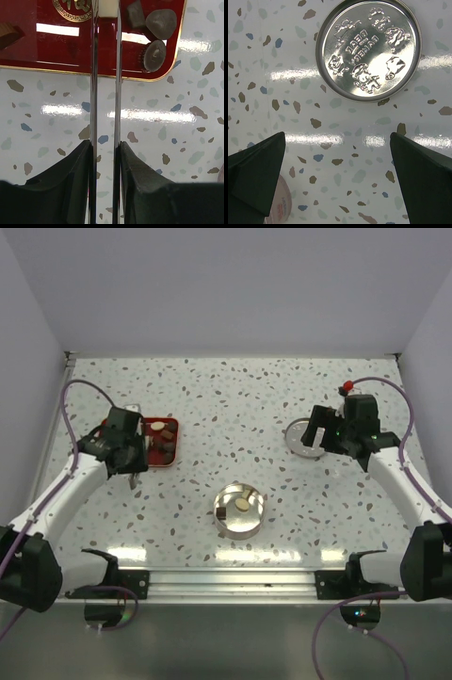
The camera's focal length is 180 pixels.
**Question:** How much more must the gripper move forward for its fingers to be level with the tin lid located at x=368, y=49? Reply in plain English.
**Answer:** Something like 5.6 inches.

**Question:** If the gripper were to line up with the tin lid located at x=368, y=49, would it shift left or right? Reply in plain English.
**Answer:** Pretty sure it's right.

